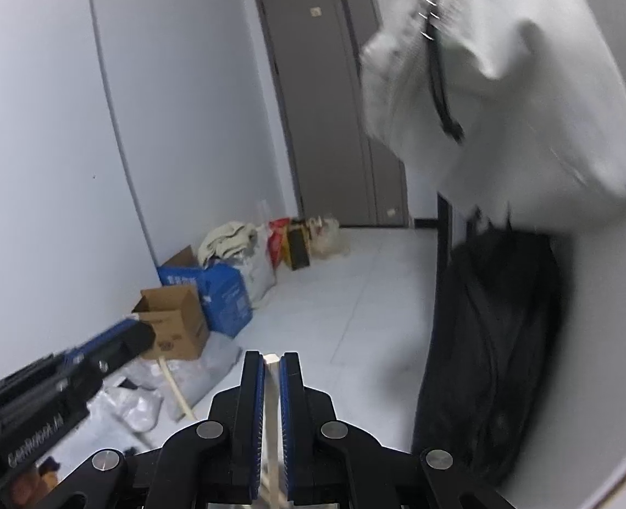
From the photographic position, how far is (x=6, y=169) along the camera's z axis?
2.292ft

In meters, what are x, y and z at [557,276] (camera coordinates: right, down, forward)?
(0.266, 0.019, 0.294)

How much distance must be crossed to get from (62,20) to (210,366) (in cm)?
148.5

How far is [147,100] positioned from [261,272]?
3.310 feet

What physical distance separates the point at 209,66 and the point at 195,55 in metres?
0.140

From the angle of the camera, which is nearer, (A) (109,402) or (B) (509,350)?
(B) (509,350)

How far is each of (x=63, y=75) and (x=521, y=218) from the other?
53.87 inches

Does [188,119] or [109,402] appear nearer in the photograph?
[109,402]

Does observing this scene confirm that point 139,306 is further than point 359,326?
No

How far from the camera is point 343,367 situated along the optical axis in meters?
1.237

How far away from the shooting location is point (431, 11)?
146 millimetres

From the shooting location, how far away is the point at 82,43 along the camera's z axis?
0.889 meters

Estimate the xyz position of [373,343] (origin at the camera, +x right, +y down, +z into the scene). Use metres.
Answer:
(0.253, 0.361, 1.341)

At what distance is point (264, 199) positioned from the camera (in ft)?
7.603

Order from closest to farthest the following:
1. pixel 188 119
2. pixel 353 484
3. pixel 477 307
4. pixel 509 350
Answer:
1. pixel 353 484
2. pixel 509 350
3. pixel 477 307
4. pixel 188 119

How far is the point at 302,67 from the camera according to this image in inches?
85.69

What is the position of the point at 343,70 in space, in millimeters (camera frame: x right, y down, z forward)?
(244, -1274, 2103)

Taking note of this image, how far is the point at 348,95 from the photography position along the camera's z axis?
85.94 inches

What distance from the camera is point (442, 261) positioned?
34.65 inches

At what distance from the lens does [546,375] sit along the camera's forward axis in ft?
1.073

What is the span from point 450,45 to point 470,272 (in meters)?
0.271

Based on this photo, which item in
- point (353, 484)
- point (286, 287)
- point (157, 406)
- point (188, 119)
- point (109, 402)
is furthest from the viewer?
point (286, 287)

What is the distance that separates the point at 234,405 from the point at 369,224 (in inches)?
100.21
